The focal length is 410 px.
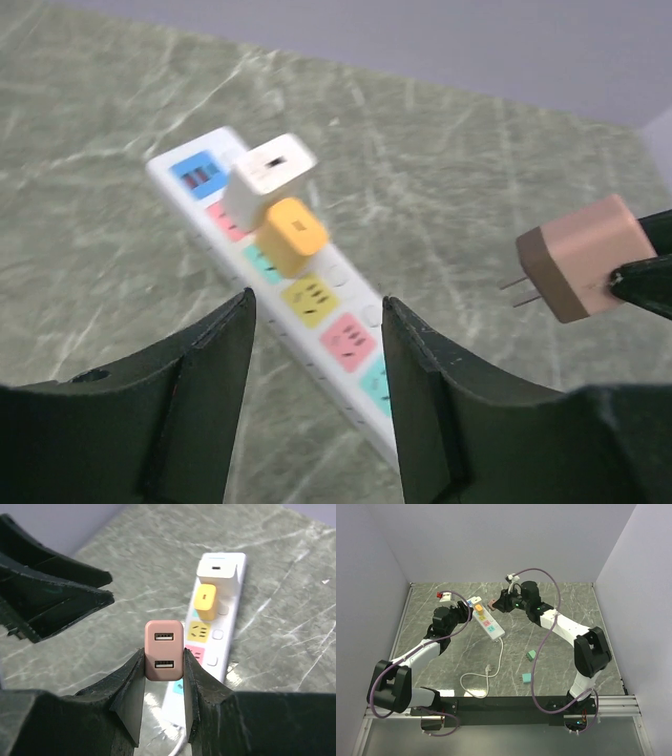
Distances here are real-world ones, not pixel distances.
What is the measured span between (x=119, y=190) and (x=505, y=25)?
45.6 centimetres

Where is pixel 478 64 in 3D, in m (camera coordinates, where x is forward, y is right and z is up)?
(0.522, 0.184, 0.245)

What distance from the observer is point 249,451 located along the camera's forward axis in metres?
0.275

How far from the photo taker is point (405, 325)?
0.369 ft

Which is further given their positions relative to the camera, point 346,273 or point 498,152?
point 498,152

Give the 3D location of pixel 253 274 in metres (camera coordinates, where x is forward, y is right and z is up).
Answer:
(0.296, -0.058, -0.014)

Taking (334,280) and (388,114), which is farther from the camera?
(388,114)

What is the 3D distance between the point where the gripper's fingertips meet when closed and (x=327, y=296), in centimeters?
16.3

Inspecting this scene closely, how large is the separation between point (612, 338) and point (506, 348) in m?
0.163

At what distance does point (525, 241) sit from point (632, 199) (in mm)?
573

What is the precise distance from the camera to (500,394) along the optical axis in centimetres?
6.5

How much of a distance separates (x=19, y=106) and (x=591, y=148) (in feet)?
2.356

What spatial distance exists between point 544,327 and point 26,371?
0.447m

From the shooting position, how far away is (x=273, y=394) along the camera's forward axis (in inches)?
11.66

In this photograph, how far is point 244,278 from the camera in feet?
0.966

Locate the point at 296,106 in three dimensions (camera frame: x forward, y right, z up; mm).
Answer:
(423, -39, 153)

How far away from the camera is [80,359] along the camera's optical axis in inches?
10.19

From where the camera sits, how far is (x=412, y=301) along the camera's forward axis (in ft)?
1.238

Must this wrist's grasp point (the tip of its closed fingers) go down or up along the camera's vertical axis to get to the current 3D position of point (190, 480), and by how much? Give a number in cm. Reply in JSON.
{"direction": "down", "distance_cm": 3.0}

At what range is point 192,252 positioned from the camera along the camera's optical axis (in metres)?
0.316

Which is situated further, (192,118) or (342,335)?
(192,118)

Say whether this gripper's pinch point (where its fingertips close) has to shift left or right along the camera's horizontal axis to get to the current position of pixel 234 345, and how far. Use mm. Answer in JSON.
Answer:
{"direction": "left", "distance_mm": 23}

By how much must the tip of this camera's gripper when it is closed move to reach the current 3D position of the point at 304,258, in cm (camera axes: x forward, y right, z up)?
(12.9, -1.4, 1.5)

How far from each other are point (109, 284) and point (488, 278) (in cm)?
34.6

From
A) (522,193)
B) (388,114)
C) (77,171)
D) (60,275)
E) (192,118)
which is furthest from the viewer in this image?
(522,193)

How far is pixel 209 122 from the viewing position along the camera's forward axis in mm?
373

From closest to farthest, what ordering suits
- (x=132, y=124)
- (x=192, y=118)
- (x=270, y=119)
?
1. (x=132, y=124)
2. (x=192, y=118)
3. (x=270, y=119)
